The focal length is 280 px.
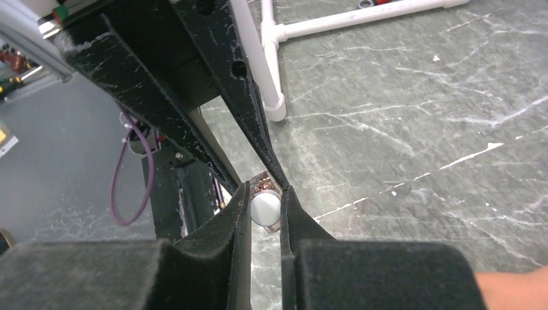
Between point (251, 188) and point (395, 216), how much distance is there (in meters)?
0.329

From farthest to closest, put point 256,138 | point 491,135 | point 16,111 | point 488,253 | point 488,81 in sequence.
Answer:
1. point 16,111
2. point 488,81
3. point 491,135
4. point 488,253
5. point 256,138

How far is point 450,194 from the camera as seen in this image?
40.0cm

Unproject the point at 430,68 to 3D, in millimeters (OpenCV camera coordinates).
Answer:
(264, -149, 484)

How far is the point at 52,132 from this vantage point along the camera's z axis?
0.618 m

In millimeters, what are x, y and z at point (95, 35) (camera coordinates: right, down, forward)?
(-66, -43, 100)

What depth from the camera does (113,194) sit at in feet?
1.705

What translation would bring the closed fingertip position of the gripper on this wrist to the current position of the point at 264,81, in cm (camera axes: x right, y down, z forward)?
(-1.5, -12.2, 25.1)

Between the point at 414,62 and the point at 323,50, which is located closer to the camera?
the point at 414,62

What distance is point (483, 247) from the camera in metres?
0.367

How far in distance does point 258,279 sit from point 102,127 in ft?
1.498

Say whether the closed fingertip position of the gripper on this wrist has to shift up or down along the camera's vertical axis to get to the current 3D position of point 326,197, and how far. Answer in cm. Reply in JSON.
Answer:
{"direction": "down", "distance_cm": 5.0}

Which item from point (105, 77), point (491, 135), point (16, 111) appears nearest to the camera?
point (105, 77)

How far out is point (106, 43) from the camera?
101mm

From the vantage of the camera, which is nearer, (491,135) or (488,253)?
(488,253)

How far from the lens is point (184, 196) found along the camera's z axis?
48.6cm

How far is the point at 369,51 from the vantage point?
52.4 centimetres

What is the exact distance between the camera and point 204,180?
49.2 cm

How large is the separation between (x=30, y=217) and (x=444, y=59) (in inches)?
32.68

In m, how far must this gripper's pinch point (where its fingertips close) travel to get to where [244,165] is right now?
0.344

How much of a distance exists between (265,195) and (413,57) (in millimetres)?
484

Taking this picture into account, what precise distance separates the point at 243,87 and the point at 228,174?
51mm

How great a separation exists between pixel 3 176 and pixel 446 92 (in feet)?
2.943

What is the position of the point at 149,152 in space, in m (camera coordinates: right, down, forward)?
(-0.204, -0.002, 0.441)

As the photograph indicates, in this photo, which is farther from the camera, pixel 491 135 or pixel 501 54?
pixel 501 54

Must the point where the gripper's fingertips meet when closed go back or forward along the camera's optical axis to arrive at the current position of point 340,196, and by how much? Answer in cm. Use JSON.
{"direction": "forward", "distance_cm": 28.4}

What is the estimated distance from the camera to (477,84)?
45.5cm
